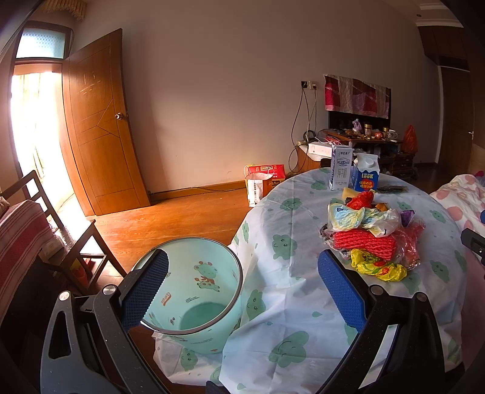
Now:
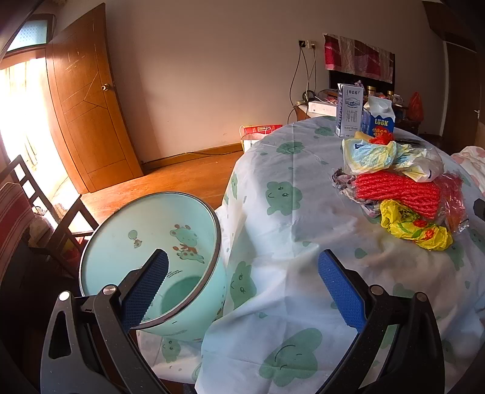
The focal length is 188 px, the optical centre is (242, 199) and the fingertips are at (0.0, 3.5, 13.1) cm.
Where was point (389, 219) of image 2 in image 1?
[354, 262]
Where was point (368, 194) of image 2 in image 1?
[342, 245]
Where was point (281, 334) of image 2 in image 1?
[281, 335]
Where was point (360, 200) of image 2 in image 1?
[337, 248]
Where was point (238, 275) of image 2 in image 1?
[252, 298]
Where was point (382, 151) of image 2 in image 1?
[354, 216]
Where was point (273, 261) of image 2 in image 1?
[276, 289]
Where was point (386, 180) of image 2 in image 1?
[355, 235]
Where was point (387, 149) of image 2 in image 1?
[357, 215]
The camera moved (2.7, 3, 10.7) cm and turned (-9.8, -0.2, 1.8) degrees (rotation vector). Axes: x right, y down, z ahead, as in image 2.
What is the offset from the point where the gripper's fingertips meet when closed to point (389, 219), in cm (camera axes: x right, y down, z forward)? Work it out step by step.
In image 1: (354, 262)
Lens distortion: too large to triangulate
Estimated depth ≈ 14.8 cm
Right of the camera ≈ 15.1 cm
Down from the camera ≈ 2.1 cm
Offset = (right, down, depth) - fingertips = (15.1, 2.1, 14.8) - (0.0, 3.5, 13.1) = (15.1, -1.4, 1.7) cm
Would closing now pinch that exact spot? no
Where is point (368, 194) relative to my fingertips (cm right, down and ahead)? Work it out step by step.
In image 1: (342, 245)
Lens distortion: too large to triangulate
Estimated depth ≈ 17.9 cm
Right of the camera ≈ 14.3 cm
Down from the camera ≈ -0.6 cm
Offset = (right, down, depth) - fingertips = (14.3, -0.6, 17.9) - (0.0, 3.5, 13.1) = (14.3, -4.1, 4.8) cm
Would closing now pinch that exact spot? no
